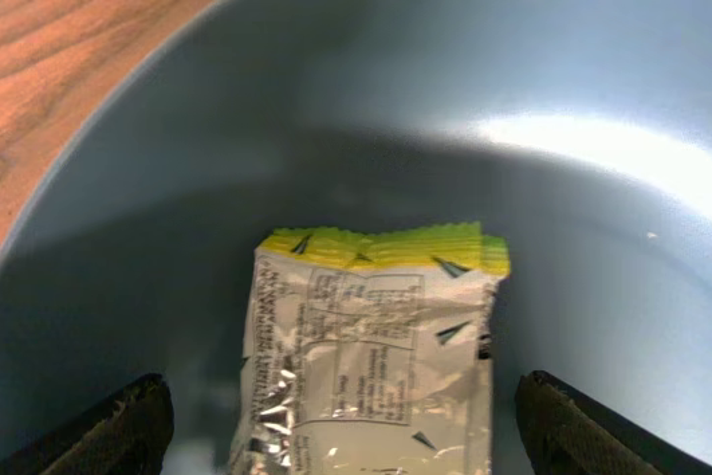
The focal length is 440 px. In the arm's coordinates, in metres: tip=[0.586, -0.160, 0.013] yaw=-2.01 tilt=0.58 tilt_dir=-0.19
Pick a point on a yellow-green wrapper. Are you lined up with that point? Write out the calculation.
Yellow-green wrapper: at (370, 350)
Spot straight below the gripper: (336, 396)
Offset right in the image ~ 0.008 m
Offset up in the image ~ 0.011 m
Image right, in the arm's axes = (cos(yaw), sin(yaw)) = (cos(-2.01), sin(-2.01)) = (-0.425, -0.905)
Image up, in the arm's axes = (-sin(yaw), cos(yaw)) = (0.905, -0.425)
Move = offset right * image right + offset up * image up = 0.008 * (-0.425, -0.905) + 0.011 * (0.905, -0.425) = (0.007, -0.012) m
Target = tip + move = (0.586, -0.160) + (0.007, -0.012) = (0.593, -0.172) m
Length of the move = sqrt(0.007**2 + (-0.012)**2) = 0.014 m
Lined up (within 0.02 m)? 0.014 < 0.02, so yes
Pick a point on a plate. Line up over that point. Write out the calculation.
Plate: at (606, 242)
Spot straight below the gripper: (336, 396)
Offset right in the image ~ 0.059 m
Offset up in the image ~ 0.034 m
Image right, in the arm's axes = (cos(yaw), sin(yaw)) = (cos(-2.01), sin(-2.01)) = (-0.425, -0.905)
Image up, in the arm's axes = (-sin(yaw), cos(yaw)) = (0.905, -0.425)
Move = offset right * image right + offset up * image up = 0.059 * (-0.425, -0.905) + 0.034 * (0.905, -0.425) = (0.006, -0.068) m
Target = tip + move = (0.586, -0.160) + (0.006, -0.068) = (0.592, -0.228) m
Length of the move = sqrt(0.006**2 + (-0.068)**2) = 0.068 m
Lined up already (within 0.02 m)? 0.068 >= 0.02, so no
